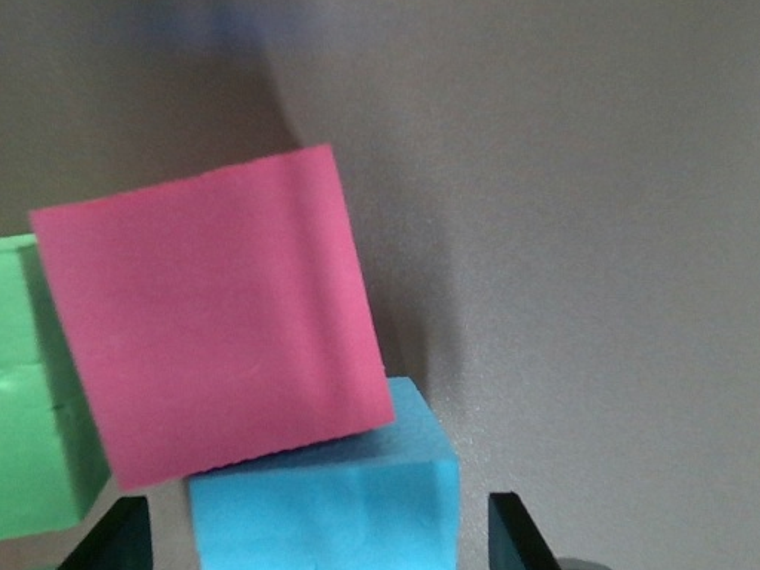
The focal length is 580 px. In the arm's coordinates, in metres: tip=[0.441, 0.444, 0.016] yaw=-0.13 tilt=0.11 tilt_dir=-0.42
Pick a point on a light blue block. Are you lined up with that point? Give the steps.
Light blue block: pixel (327, 542)
Going straight down, the gripper lands at: (320, 500)
Gap right in the picture ≈ 0.000 m
Gap up in the picture ≈ 0.012 m (as if seen from straight overhead; perspective puts the point's pixel below the landing spot)
Picture right, in the arm's axes = (cos(yaw), sin(yaw)) = (cos(-0.13), sin(-0.13)) = (0.992, -0.130)
Picture up, in the arm's axes = (-sin(yaw), cos(yaw)) = (0.130, 0.992)
Move = gap right * picture right + gap up * picture up = 0.000 * (0.992, -0.130) + 0.012 * (0.130, 0.992) = (0.002, 0.012) m
New position = tip + move = (0.441, 0.444) + (0.002, 0.012) = (0.443, 0.456) m
Distance to move = sqrt(0.002^2 + 0.012^2) = 0.012 m
Lined up (within 0.02 m)? 0.012 < 0.02, so yes
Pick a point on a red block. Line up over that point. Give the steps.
Red block: pixel (211, 300)
Going straight down, the gripper lands at: (320, 500)
Gap right in the picture ≈ -0.021 m
Gap up in the picture ≈ 0.066 m
Picture right, in the arm's axes = (cos(yaw), sin(yaw)) = (cos(-0.13), sin(-0.13)) = (0.992, -0.130)
Picture up, in the arm's axes = (-sin(yaw), cos(yaw)) = (0.130, 0.992)
Move = gap right * picture right + gap up * picture up = -0.021 * (0.992, -0.130) + 0.066 * (0.130, 0.992) = (-0.012, 0.068) m
New position = tip + move = (0.441, 0.444) + (-0.012, 0.068) = (0.429, 0.512) m
Distance to move = sqrt((-0.012)^2 + 0.068^2) = 0.069 m
Lined up before moving (within 0.02 m)? 0.069 >= 0.02, so no
